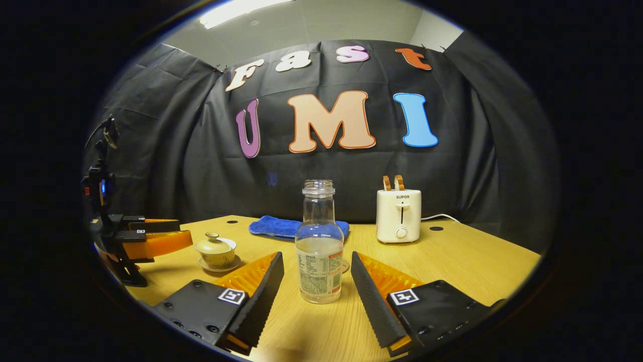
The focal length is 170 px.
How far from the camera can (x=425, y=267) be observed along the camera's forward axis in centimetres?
23.9

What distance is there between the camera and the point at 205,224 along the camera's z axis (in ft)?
1.913

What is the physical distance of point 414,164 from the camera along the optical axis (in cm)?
58.2

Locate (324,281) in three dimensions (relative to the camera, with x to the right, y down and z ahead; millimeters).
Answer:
(4, 132, 162)

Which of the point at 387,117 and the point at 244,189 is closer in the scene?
the point at 387,117

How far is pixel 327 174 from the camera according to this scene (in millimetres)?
687

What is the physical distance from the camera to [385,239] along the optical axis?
41.1 cm

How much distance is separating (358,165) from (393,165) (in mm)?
144

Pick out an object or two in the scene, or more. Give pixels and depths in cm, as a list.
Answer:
- toaster (399, 213): 39.1 cm
- bottle (319, 246): 16.2 cm
- teacup (216, 250): 23.3 cm

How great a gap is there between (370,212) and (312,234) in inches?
21.28

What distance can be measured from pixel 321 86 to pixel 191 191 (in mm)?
1091

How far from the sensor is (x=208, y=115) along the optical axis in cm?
88.1

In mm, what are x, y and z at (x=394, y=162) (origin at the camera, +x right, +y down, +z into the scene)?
(300, -107, 606)

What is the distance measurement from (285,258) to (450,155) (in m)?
0.756

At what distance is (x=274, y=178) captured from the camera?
30.13 inches

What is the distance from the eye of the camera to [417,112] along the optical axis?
1.822ft

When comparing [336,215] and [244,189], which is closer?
[336,215]

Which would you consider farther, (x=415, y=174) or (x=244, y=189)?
(x=244, y=189)
